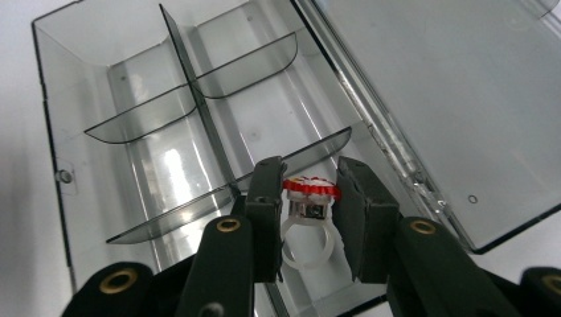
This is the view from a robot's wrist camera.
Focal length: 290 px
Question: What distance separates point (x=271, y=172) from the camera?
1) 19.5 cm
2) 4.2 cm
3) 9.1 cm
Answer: 3) 9.1 cm

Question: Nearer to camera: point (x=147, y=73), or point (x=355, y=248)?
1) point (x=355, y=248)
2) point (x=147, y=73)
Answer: 1) point (x=355, y=248)

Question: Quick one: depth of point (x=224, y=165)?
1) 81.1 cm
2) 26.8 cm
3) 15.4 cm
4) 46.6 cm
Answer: 3) 15.4 cm

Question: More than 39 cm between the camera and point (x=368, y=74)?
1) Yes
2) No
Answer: 2) No

